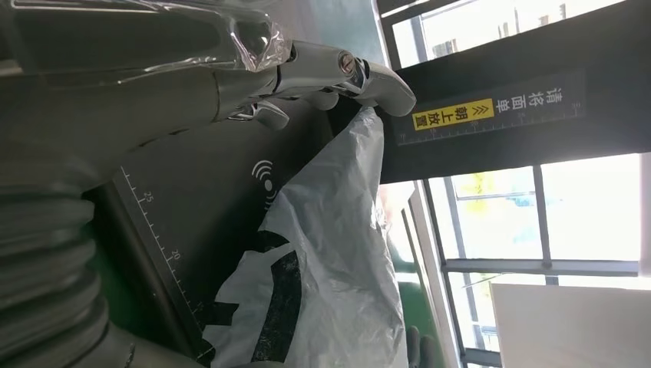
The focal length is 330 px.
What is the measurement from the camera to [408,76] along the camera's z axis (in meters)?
0.390
